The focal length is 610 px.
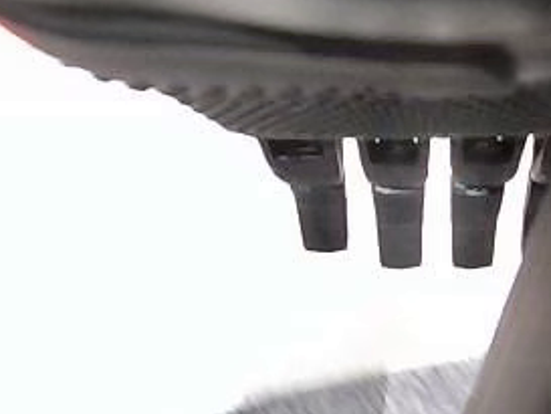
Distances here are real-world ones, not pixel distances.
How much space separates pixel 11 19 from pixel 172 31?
0.051 feet

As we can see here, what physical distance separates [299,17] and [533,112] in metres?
0.031

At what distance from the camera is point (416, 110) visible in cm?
7.9

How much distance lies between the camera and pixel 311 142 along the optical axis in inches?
5.25

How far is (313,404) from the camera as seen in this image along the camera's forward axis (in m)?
0.509

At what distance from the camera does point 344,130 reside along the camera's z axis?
89 millimetres

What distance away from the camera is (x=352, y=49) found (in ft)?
0.208

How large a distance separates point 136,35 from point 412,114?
0.033 meters

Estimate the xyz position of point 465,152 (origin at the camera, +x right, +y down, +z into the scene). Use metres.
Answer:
(0.039, -0.012, 0.126)

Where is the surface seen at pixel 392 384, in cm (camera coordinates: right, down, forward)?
(9.8, 15.4, 51.3)

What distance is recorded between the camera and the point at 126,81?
3.12 inches

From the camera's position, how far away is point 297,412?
0.507 meters

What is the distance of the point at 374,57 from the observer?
0.064 metres

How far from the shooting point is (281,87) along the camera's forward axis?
0.077m

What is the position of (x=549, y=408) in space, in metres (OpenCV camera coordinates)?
(0.026, 0.019, 0.052)
